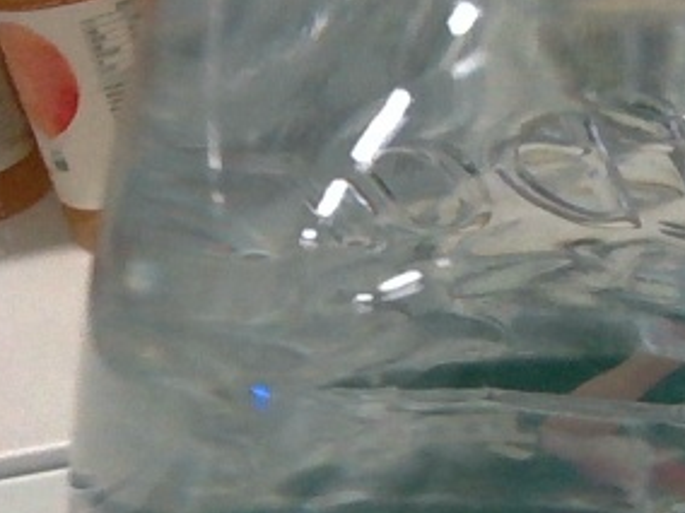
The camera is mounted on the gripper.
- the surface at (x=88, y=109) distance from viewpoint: 0.379 meters
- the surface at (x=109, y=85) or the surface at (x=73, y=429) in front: the surface at (x=73, y=429)
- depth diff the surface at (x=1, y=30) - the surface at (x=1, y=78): -0.076 meters
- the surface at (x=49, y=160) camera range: 0.401 meters
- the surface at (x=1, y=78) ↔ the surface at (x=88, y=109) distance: 0.093 meters
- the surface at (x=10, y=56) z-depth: 0.380 meters
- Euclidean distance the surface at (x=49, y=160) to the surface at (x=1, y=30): 0.053 meters
